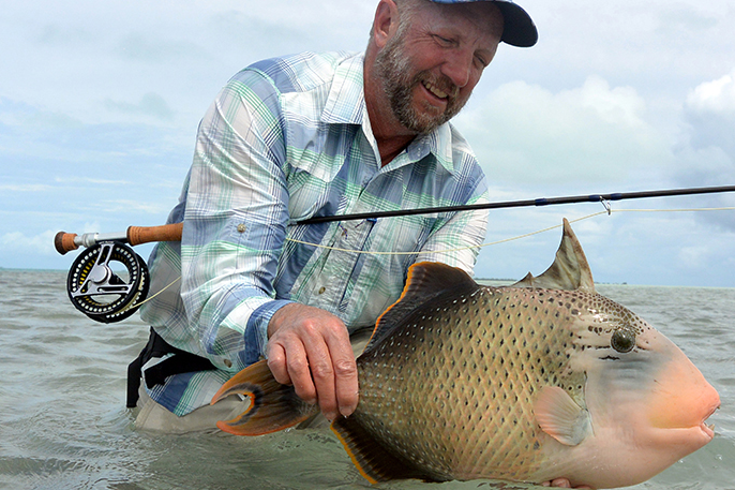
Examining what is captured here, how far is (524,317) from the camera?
208 centimetres

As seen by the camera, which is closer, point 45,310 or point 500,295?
point 500,295

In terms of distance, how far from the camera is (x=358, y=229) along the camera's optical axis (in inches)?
121

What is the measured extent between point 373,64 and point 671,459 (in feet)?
6.11

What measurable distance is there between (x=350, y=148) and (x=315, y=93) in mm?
253

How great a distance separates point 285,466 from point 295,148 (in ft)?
3.95

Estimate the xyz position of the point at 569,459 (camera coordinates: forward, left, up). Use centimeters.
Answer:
(202, -57, -61)

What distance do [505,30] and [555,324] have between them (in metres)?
1.41

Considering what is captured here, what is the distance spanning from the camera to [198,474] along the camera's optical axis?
2.58 metres

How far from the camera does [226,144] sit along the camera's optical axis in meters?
2.80

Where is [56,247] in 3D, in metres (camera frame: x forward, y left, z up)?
(3.31, 1.32, -0.01)

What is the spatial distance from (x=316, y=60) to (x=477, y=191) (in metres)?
0.91

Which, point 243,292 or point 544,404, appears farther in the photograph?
point 243,292

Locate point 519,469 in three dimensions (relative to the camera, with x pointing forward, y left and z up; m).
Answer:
(2.03, -0.43, -0.63)

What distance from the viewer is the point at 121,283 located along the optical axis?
3.15 meters

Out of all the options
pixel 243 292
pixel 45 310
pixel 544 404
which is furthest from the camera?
pixel 45 310

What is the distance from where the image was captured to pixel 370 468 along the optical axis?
2203 millimetres

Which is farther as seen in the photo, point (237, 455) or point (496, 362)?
point (237, 455)

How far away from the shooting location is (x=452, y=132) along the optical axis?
3294 millimetres

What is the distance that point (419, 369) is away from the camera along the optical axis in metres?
2.08

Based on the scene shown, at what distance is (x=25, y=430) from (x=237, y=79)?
6.26 feet

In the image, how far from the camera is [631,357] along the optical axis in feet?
6.70

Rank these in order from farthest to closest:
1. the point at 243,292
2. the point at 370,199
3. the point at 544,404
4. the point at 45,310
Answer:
1. the point at 45,310
2. the point at 370,199
3. the point at 243,292
4. the point at 544,404
